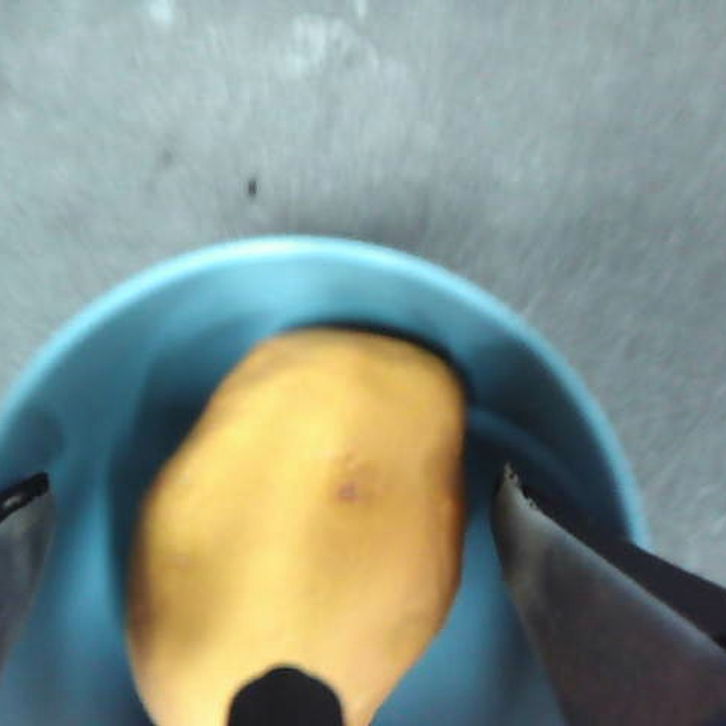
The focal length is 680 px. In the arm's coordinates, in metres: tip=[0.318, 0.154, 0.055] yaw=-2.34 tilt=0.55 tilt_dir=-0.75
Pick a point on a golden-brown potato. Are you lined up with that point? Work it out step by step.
Golden-brown potato: pixel (300, 516)
Where the gripper would land: (273, 492)
Offset right in the picture ≈ 0.005 m
Offset up in the picture ≈ -0.004 m
Picture right, in the arm's axes = (cos(yaw), sin(yaw)) = (cos(-2.34), sin(-2.34)) = (-0.696, -0.718)
Picture up, in the arm's axes = (-sin(yaw), cos(yaw)) = (0.718, -0.696)
Move = offset right × picture right + offset up × picture up = 0.005 × (-0.696, -0.718) + (-0.004) × (0.718, -0.696) = (-0.006, -0.001) m
New position = tip + move = (0.318, 0.154) + (-0.006, -0.001) = (0.312, 0.153) m
Distance to move = √((-0.006)² + (-0.001)²) = 0.006 m
Lined up (within 0.02 m)? 0.006 < 0.02, so yes
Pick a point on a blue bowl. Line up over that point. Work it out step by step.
Blue bowl: pixel (82, 439)
Where the gripper would land: (273, 492)
Offset right in the picture ≈ -0.039 m
Offset up in the picture ≈ 0.011 m
Picture right, in the arm's axes = (cos(yaw), sin(yaw)) = (cos(-2.34), sin(-2.34)) = (-0.696, -0.718)
Picture up, in the arm's axes = (-sin(yaw), cos(yaw)) = (0.718, -0.696)
Move = offset right × picture right + offset up × picture up = -0.039 × (-0.696, -0.718) + 0.011 × (0.718, -0.696) = (0.035, 0.020) m
New position = tip + move = (0.318, 0.154) + (0.035, 0.020) = (0.353, 0.174) m
Distance to move = √(0.035² + 0.020²) = 0.040 m
Lined up before moving (within 0.02 m)? 0.040 ≥ 0.02, so no
